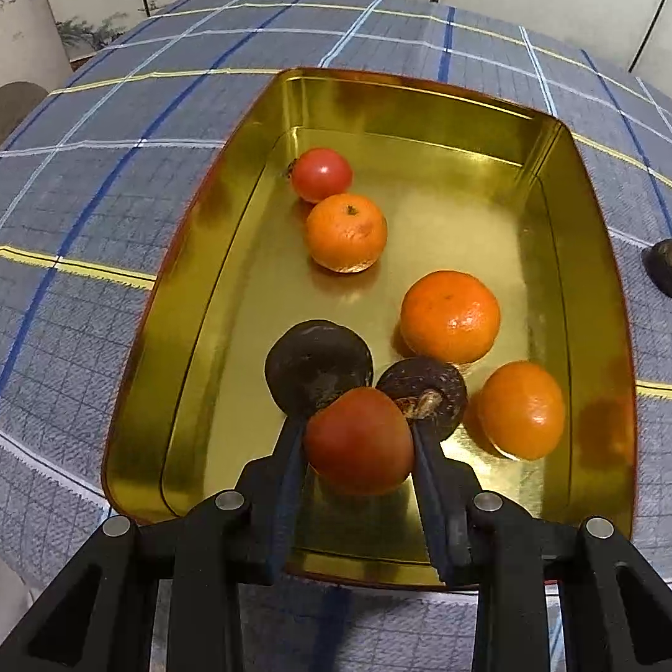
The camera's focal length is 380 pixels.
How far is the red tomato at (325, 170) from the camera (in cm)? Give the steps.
True size ≈ 3.1 cm
Opposite edges: (291, 184), (348, 162)
Apparent size = √((348 − 291)² + (184 − 162)²) = 61 px
Depth = focal length × true size ÷ apparent size = 380 × 3.1 ÷ 61 = 19.3 cm
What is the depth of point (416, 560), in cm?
12.9
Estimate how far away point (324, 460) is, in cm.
10.0
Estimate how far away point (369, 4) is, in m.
0.365
